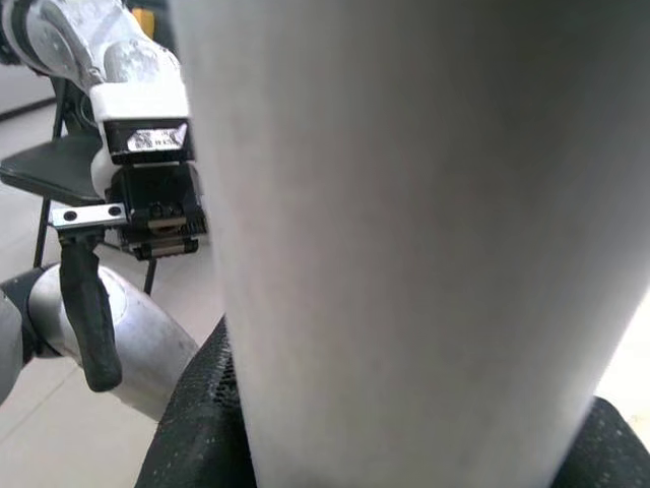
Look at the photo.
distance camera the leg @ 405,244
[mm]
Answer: 45 millimetres or so.
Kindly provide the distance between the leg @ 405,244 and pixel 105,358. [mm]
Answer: About 189 millimetres.
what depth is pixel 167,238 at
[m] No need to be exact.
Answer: Approximately 0.22 metres.
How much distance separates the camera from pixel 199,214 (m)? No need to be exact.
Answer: 0.21 metres, roughly.
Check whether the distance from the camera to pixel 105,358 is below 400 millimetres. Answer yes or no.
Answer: Yes.
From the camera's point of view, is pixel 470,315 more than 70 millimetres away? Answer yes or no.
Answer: No.
